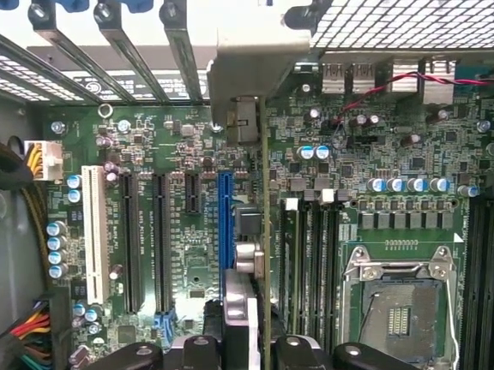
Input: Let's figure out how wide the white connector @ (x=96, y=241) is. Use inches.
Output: about 0.5 in
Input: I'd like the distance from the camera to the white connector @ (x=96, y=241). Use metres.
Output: about 0.205 m
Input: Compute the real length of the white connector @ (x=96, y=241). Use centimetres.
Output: about 8.4 cm
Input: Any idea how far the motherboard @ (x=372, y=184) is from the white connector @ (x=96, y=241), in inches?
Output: about 6.8 in
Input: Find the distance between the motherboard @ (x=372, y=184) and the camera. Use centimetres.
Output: about 20.8 cm
